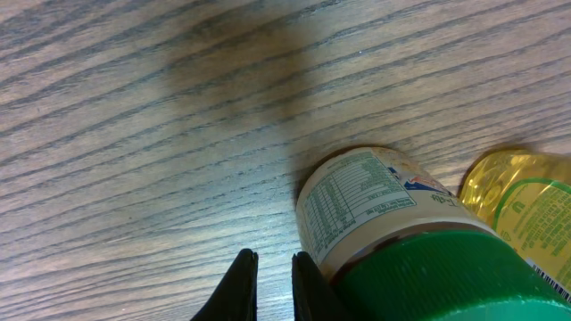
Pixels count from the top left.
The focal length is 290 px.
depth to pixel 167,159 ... 129mm.
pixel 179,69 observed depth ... 113mm.
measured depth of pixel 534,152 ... 135mm.
